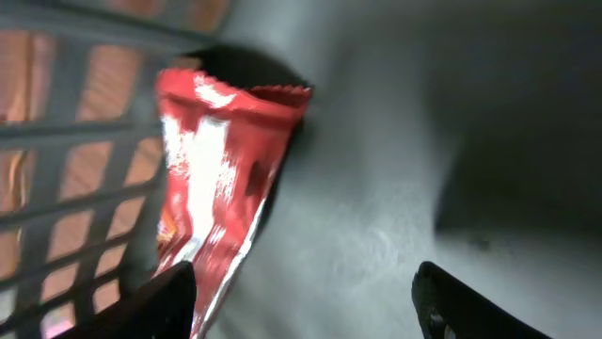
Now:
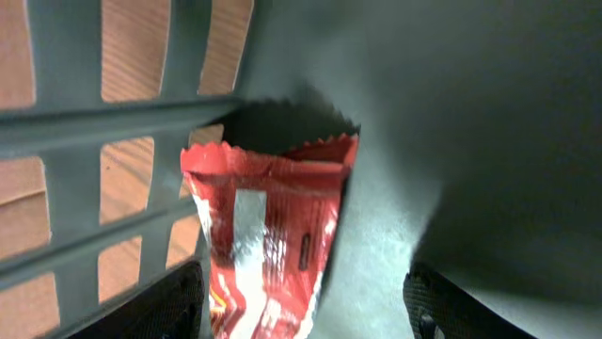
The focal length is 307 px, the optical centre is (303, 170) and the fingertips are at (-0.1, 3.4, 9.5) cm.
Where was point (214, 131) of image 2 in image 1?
[191, 63]
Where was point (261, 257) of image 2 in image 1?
[215, 178]
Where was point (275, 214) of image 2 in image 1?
[232, 141]
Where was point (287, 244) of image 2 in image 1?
[238, 170]
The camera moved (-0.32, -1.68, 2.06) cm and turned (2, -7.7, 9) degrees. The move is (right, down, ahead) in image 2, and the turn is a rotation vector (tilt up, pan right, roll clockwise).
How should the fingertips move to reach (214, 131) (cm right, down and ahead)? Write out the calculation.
Same point in image 1: (191, 63)
Lens distortion: small
Without the rotation = (191, 63) rotated by (-2, 7.7, -9) degrees = (223, 94)
Parallax in y = 94 - 131 = -37 px
Pixels from centre = 94 - 170 = -76 px
Depth = (focal length * move down - pixels from centre * move ahead) / parallax = (307 * (-1.68) - (-76) * 2.06) / (-37) = (-515.76 - (-156.56)) / (-37) = -359.2 / (-37) = 9.7 cm
Right of the camera = (x - centre x) * depth / focal length = (214 - 303) * 9.7 / 307 = -2.8 cm
Down from the camera = (y - centre y) * depth / focal length = (131 - 170) * 9.7 / 307 = -1.2 cm
Offset = (right, down, depth) - fingertips = (-2.8, -1.2, 9.7) - (-0.1, 3.4, 9.5) = (-2.7, -4.6, 0.2) cm
If I closed now, would that point be between the fingertips? no
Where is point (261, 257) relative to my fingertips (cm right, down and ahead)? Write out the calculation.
Same point in image 1: (215, 178)
Lens distortion: small
Without the rotation = (215, 178) rotated by (-2, 7.7, -9) degrees = (261, 198)
Parallax in y = 198 - 257 = -59 px
Pixels from centre = 198 - 170 = 28 px
Depth = (focal length * move down - pixels from centre * move ahead) / parallax = (307 * (-1.68) - 28 * 2.06) / (-59) = (-515.76 - 57.68) / (-59) = -573.44 / (-59) = 9.7 cm
Right of the camera = (x - centre x) * depth / focal length = (261 - 303) * 9.7 / 307 = -1.3 cm
Down from the camera = (y - centre y) * depth / focal length = (257 - 170) * 9.7 / 307 = 2.7 cm
Offset = (right, down, depth) - fingertips = (-1.3, 2.7, 9.7) - (-0.1, 3.4, 9.5) = (-1.2, -0.7, 0.2) cm
If I closed now, would that point be between the fingertips? yes
